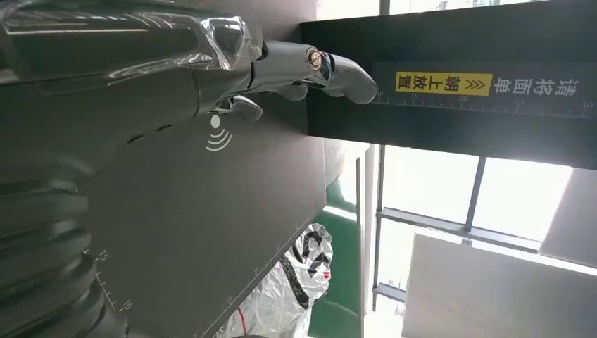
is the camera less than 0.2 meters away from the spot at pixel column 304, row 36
No.
